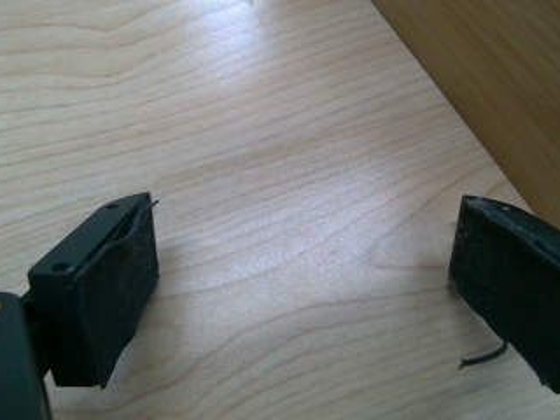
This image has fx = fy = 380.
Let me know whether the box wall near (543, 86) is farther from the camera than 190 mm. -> no
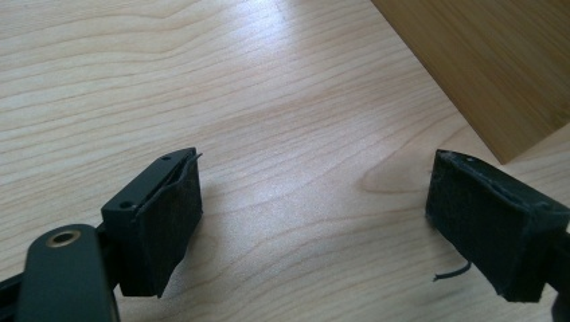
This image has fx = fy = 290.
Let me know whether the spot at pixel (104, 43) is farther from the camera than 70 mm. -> yes
